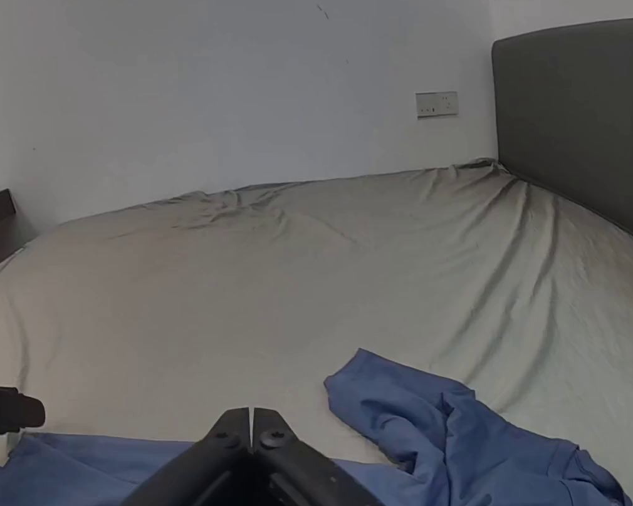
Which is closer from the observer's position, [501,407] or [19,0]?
[501,407]

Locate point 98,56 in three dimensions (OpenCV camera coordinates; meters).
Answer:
(-0.860, -0.822, 1.122)

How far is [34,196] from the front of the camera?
1342 millimetres

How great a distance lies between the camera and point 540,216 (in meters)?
0.812

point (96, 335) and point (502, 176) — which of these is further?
point (502, 176)

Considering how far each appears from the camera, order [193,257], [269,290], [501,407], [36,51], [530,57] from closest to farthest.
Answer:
[501,407]
[269,290]
[193,257]
[530,57]
[36,51]

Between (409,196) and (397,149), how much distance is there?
0.366m

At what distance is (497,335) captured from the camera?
1.509 feet

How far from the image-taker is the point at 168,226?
1.078 m

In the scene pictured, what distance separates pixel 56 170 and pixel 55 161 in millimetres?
42

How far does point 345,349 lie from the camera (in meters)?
0.475

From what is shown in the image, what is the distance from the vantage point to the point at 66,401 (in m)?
0.392

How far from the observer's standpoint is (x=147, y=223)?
114.0 centimetres

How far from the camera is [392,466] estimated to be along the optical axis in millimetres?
301

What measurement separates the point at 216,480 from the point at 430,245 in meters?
0.725

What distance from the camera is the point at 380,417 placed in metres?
0.358

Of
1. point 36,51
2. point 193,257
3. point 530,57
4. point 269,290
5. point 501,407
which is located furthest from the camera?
point 36,51

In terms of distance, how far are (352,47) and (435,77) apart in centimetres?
33.7

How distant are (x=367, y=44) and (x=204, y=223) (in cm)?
88.8

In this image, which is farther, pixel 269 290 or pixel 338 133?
pixel 338 133

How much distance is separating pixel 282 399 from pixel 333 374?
2.86 inches

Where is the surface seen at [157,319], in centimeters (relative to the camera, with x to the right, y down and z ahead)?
(-28.0, 11.9, 58.1)

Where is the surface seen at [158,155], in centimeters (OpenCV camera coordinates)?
(-63.4, -40.5, 132.1)
